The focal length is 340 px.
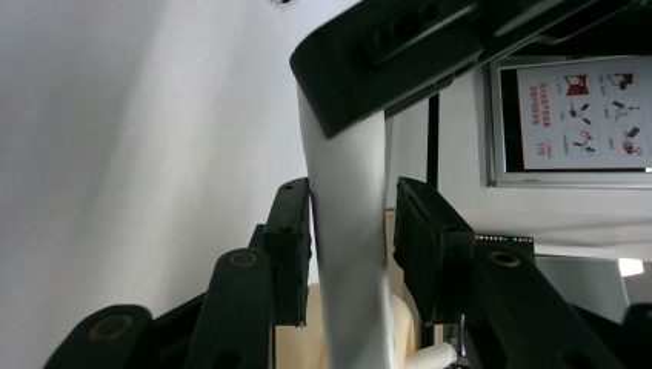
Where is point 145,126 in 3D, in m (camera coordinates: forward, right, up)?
(0.134, -0.073, 0.023)

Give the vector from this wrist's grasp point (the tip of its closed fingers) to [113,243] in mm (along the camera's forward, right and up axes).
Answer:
(9, -87, -15)

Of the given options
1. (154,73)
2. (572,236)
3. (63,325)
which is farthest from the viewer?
(572,236)

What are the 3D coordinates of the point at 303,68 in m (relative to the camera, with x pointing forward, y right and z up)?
(0.081, -0.005, 0.028)

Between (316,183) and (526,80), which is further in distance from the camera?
(526,80)

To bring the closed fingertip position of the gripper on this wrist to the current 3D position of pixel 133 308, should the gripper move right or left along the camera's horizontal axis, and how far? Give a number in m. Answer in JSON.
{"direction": "left", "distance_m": 0.042}

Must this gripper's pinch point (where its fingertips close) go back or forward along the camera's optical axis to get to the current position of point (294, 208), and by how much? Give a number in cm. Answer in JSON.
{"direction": "back", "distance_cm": 2.9}

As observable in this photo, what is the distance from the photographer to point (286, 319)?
0.255 ft

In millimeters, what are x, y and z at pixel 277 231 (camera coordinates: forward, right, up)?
(73, -10, -10)

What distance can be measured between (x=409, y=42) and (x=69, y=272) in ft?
0.402

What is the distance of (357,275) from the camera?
88 mm

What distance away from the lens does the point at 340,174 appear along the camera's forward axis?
0.294 feet

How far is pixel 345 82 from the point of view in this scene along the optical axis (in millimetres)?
77

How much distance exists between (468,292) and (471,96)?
1.639 meters

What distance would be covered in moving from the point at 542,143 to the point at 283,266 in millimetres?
1604

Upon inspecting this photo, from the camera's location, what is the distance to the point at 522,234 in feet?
5.415

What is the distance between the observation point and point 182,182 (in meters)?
0.154

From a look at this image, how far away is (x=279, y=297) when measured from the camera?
0.250 ft

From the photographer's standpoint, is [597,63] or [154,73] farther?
[597,63]

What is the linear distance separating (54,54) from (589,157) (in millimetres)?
1663

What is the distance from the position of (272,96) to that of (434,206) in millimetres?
180

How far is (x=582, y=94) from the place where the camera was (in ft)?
4.517

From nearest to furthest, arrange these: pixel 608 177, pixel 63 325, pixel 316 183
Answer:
pixel 316 183, pixel 63 325, pixel 608 177

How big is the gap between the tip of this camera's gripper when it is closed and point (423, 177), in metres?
1.476

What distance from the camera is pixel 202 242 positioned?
16.8cm

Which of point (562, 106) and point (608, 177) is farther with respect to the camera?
point (562, 106)

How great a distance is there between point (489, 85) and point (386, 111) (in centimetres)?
163.7
